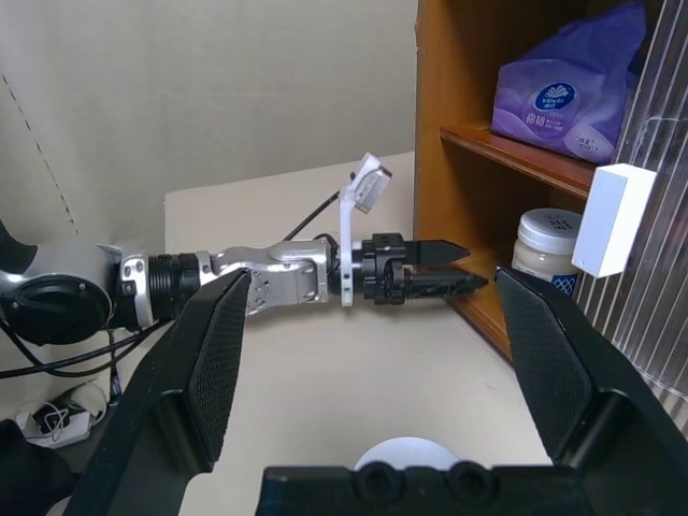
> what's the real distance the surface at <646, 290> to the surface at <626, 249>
Around 2.3 centimeters
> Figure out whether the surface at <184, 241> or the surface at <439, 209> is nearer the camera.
The surface at <439, 209>
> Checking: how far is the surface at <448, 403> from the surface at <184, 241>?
Around 38.7 centimeters
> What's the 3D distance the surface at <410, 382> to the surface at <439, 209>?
Around 16.3 centimeters
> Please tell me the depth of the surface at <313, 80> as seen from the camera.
Around 88.1 centimeters
